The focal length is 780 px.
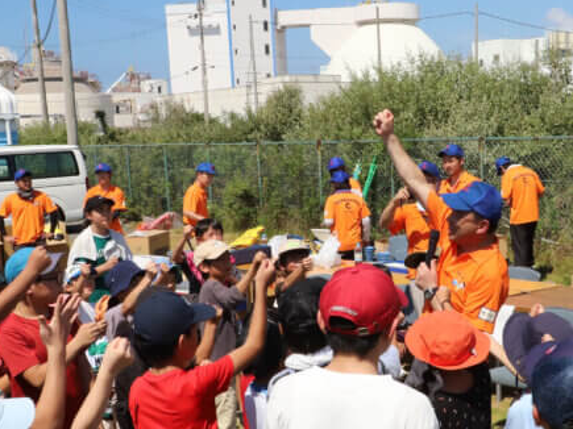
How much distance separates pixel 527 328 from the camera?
10.8 ft

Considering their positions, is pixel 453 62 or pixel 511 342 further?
pixel 453 62

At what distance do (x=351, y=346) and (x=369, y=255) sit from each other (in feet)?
24.3

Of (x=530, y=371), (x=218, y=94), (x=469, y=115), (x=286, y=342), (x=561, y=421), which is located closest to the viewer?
(x=561, y=421)

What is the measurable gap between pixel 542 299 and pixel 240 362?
424 cm

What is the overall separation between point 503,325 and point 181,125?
101 ft

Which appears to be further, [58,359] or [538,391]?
[58,359]

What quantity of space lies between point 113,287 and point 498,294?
218 cm

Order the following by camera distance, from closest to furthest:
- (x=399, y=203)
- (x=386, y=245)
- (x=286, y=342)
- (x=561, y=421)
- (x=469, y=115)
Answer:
(x=561, y=421) → (x=286, y=342) → (x=399, y=203) → (x=386, y=245) → (x=469, y=115)

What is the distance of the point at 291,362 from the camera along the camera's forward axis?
10.1ft

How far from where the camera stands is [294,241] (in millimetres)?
4335

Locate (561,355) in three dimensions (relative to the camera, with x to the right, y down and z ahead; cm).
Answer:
(77, 40, 210)

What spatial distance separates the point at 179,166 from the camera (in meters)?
20.2

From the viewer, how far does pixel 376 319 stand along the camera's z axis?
210cm

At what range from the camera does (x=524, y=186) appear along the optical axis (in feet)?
29.7

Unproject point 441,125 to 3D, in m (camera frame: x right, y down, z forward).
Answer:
(3.27, -1.88, 16.17)

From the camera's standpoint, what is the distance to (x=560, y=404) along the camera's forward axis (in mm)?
1938

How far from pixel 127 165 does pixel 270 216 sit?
21.6 feet

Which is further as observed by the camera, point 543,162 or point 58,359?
point 543,162

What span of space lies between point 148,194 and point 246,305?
55.4 feet

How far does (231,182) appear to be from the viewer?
57.9 feet

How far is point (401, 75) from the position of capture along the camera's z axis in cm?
1856

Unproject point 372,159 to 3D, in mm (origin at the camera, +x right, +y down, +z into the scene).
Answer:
(1624, -1025, 14622)
